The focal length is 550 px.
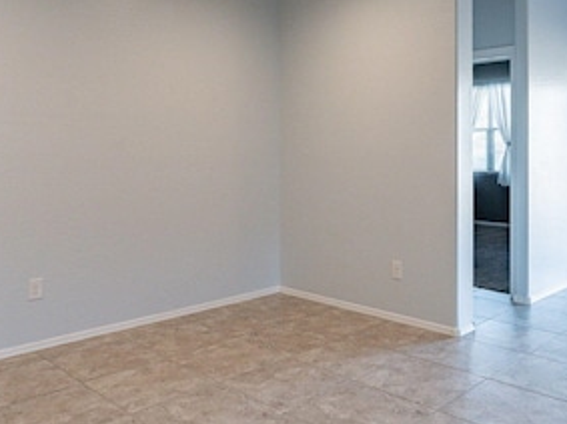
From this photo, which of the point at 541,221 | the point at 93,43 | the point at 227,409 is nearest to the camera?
the point at 227,409

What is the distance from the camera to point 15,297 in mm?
3599

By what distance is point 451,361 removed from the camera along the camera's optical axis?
3.36 metres

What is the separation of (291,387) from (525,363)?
1404 mm

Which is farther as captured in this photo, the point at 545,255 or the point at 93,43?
the point at 545,255

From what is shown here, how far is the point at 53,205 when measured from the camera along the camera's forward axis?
3681 millimetres

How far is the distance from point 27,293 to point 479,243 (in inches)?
220

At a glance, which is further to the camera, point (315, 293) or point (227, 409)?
point (315, 293)

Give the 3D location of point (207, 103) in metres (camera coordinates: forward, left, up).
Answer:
(4.41, 0.60, 0.89)

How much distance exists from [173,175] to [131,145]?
0.41 m

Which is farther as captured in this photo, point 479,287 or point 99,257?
point 479,287

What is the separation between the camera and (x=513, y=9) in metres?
4.56

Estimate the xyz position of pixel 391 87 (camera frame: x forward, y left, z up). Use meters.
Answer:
(3.97, -0.81, 0.94)

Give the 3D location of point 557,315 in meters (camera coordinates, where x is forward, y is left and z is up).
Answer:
(4.20, -2.12, -0.78)

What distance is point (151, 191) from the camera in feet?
13.6

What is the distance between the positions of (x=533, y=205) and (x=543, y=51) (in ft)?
4.35

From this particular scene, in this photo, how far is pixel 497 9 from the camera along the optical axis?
491cm

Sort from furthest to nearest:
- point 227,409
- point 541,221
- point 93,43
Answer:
point 541,221 > point 93,43 > point 227,409

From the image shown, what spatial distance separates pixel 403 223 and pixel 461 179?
56cm

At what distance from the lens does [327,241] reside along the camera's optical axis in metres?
4.59

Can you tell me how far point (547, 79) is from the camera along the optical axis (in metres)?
4.53

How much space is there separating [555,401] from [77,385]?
8.18ft

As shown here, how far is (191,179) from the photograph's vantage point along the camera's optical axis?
4.37 metres
